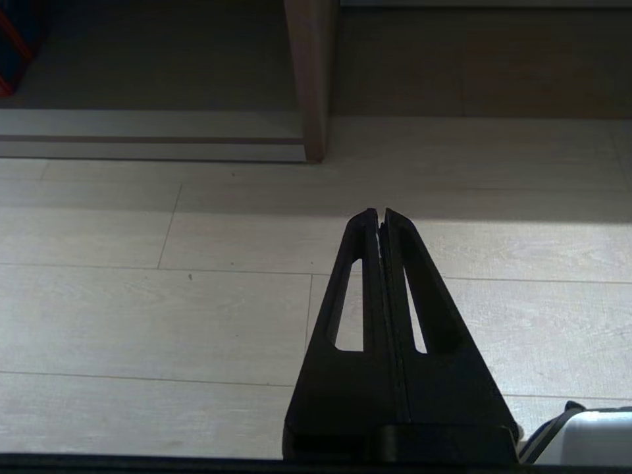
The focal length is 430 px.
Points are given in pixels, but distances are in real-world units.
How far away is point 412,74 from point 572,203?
18.17 inches

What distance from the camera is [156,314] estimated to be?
765mm

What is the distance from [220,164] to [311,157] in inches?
7.68

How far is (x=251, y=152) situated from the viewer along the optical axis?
0.882 metres

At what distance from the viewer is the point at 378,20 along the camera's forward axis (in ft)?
3.582

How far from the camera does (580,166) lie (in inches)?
32.95

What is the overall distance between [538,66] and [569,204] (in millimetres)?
382

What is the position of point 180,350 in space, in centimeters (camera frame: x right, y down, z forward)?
(-22.7, 19.1, 73.0)

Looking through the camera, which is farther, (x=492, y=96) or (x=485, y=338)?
(x=492, y=96)

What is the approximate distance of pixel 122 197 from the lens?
0.893m

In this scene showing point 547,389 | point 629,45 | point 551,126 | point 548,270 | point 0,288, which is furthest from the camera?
point 629,45

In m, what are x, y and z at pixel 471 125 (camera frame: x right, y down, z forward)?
(0.339, -0.243, 0.910)

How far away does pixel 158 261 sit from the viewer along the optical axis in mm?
816

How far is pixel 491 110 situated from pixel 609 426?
711mm

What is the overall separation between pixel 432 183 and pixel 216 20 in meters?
0.638

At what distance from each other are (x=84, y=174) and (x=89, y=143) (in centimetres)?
7.6

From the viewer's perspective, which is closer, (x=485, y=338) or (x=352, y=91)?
(x=485, y=338)

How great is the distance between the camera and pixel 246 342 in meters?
0.727

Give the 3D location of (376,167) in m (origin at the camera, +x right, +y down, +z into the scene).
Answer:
(0.127, -0.144, 0.878)

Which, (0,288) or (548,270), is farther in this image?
(0,288)

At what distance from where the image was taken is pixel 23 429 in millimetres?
691

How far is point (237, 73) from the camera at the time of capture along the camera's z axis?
93.3cm

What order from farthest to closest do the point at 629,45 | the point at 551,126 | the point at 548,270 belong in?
the point at 629,45, the point at 551,126, the point at 548,270
